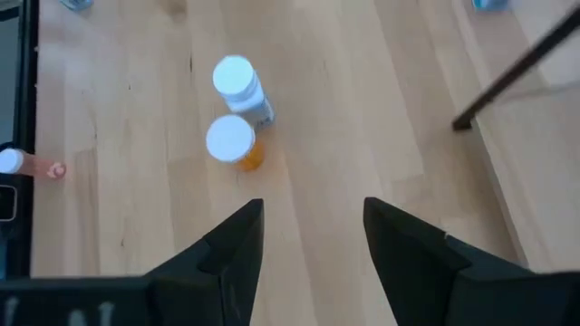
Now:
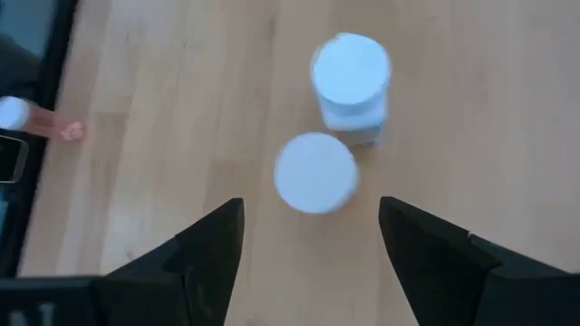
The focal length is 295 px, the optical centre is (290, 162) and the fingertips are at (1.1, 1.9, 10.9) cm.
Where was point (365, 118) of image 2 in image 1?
[252, 100]
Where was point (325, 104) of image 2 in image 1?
[225, 97]
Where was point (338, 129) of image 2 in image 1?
[238, 111]
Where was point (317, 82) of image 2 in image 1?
[216, 86]
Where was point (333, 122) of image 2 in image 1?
[234, 108]
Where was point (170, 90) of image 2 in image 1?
[126, 122]
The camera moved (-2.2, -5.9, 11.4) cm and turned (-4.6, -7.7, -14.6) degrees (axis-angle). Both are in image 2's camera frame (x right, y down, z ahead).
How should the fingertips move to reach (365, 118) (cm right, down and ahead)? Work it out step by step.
Same point in image 1: (252, 100)
Lens distortion: small
With the camera's turn undone = (252, 100) rotated by (4.6, 7.7, 14.6) degrees = (311, 73)
Parallax in x = 311 - 365 = -54 px
Pixels from centre = 311 - 290 = 21 px
Depth = (focal length × move right - pixels from centre × move ahead) / parallax = (295 × (-2.2) - 21 × 11.4) / (-54) = (-649 - 239.4) / (-54) = -888.4 / (-54) = 16.5 cm
Right of the camera = (x - centre x) × depth / focal length = (365 - 290) × 16.5 / 295 = 4.2 cm
Down from the camera = (y - centre y) × depth / focal length = (118 - 162) × 16.5 / 295 = -2.5 cm
From the fingertips = (right, down, depth) - fingertips = (4.2, -2.5, 16.5) - (1.1, 1.9, 10.9) = (3.1, -4.4, 5.6) cm
Would the fingertips close on that exact spot? no
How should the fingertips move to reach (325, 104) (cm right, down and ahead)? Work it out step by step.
Same point in image 1: (225, 97)
Lens distortion: small
With the camera's turn undone = (225, 97) rotated by (4.6, 7.7, 14.6) degrees = (286, 64)
Parallax in y = 64 - 104 = -40 px
Pixels from centre = 64 - 162 = -98 px
Depth = (focal length × move down - pixels from centre × move ahead) / parallax = (295 × (-5.9) - (-98) × 11.4) / (-40) = (-1740.5 - (-1117.2)) / (-40) = -623.3 / (-40) = 15.6 cm
Right of the camera = (x - centre x) × depth / focal length = (325 - 290) × 15.6 / 295 = 1.9 cm
Down from the camera = (y - centre y) × depth / focal length = (104 - 162) × 15.6 / 295 = -3.1 cm
From the fingertips = (right, down, depth) - fingertips = (1.9, -3.1, 15.6) - (1.1, 1.9, 10.9) = (0.8, -5.0, 4.7) cm
Would the fingertips close on that exact spot? no
